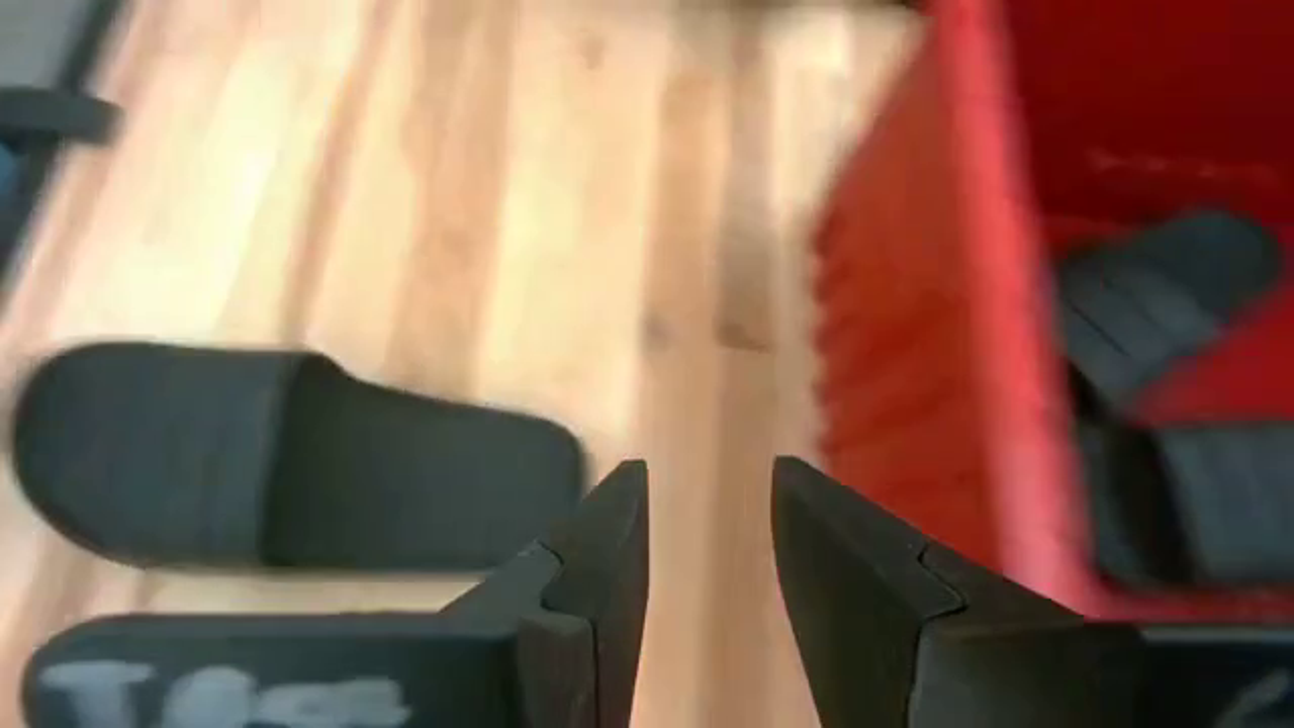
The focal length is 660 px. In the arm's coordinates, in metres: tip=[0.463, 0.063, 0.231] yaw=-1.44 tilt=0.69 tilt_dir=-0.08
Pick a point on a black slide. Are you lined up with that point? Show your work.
Black slide: at (223, 458)
Spot straight below the gripper: (589, 548)
Offset right in the picture: about -0.154 m
Offset up in the picture: about 0.030 m
Picture right, in the arm's axes = (cos(yaw), sin(yaw)) = (cos(-1.44), sin(-1.44)) = (0.130, -0.991)
Picture up, in the arm's axes = (-sin(yaw), cos(yaw)) = (0.991, 0.130)
Move = offset right * picture right + offset up * picture up = -0.154 * (0.130, -0.991) + 0.030 * (0.991, 0.130) = (0.010, 0.157) m
Goal = tip + move = (0.463, 0.063) + (0.010, 0.157) = (0.473, 0.220) m
Distance to move = sqrt(0.010^2 + 0.157^2) = 0.157 m
Lined up (within 0.02 m)? 0.157 >= 0.02, so no
